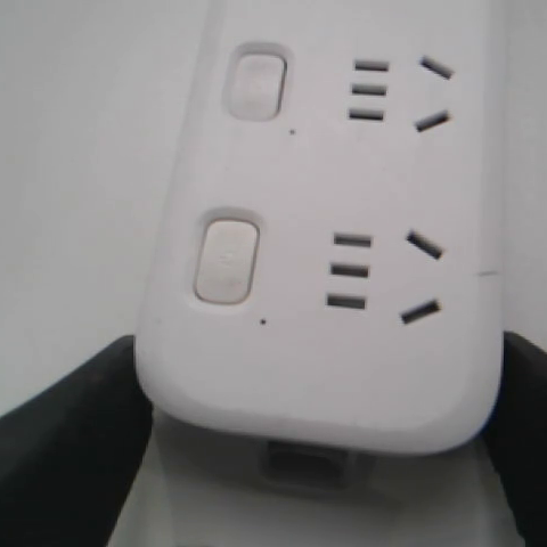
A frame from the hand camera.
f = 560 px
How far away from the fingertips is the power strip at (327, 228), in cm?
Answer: Close to 4.1 cm.
